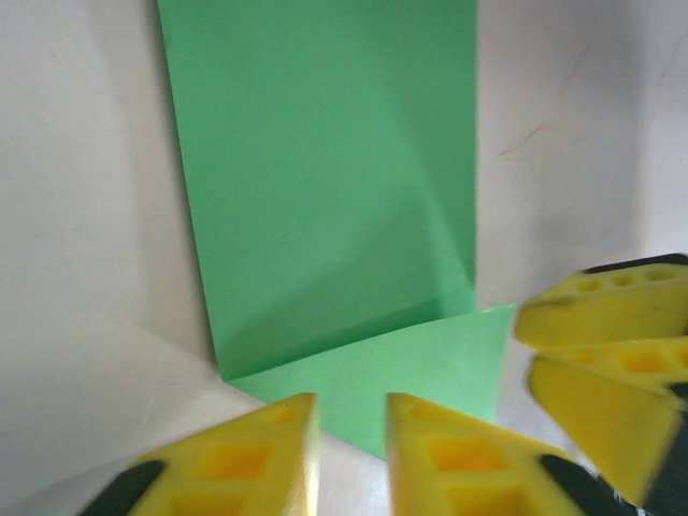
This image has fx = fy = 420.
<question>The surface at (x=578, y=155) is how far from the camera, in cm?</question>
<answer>21.2 centimeters</answer>
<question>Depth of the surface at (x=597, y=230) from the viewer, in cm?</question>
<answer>23.9 centimeters</answer>
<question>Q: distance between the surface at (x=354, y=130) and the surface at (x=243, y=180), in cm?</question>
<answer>3.7 centimeters</answer>
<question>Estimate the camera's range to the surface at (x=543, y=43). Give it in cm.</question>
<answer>17.7 centimeters</answer>
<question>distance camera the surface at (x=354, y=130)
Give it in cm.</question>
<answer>12.0 centimeters</answer>
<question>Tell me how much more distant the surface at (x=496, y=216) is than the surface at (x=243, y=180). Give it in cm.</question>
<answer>7.1 centimeters</answer>
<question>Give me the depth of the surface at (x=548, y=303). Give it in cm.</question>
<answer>15.8 centimeters</answer>
